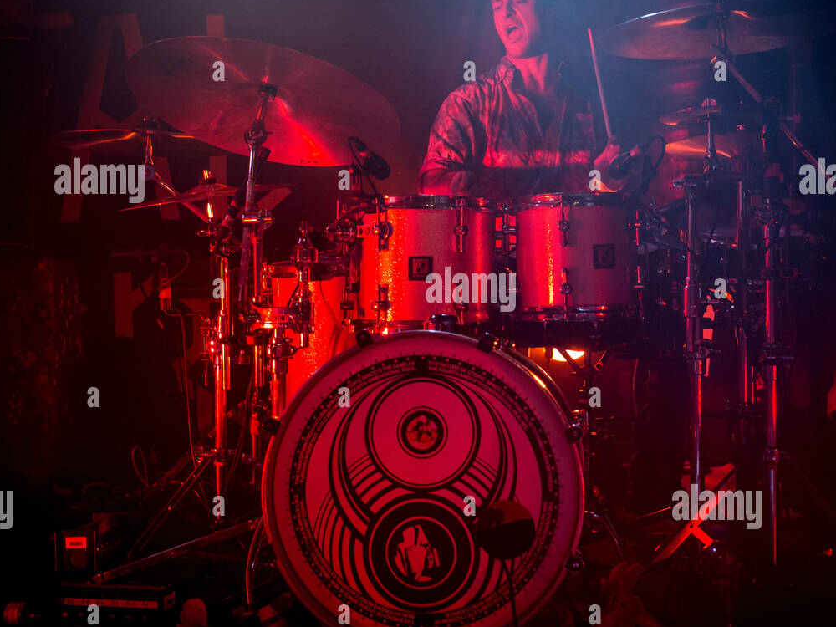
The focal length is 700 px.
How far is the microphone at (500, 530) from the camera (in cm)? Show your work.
Edges: (472, 530), (535, 530)
True size across the line of sight ≈ 17.8 cm
Apparent size = 535 - 472 = 63 px
Depth = focal length × true size / apparent size = 700 × 17.8 / 63 = 197.8 cm
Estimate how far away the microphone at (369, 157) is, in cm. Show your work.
Edges: (348, 141), (390, 174)
True size across the line of sight ≈ 22.7 cm
Apparent size = √((390 - 348)² + (174 - 141)²) = 53 px
Depth = focal length × true size / apparent size = 700 × 22.7 / 53 = 299.8 cm
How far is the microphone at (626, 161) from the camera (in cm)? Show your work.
Edges: (639, 148), (610, 177)
True size across the line of sight ≈ 16.3 cm
Apparent size = √((639 - 610)² + (177 - 148)²) = 41 px
Depth = focal length × true size / apparent size = 700 × 16.3 / 41 = 278.3 cm
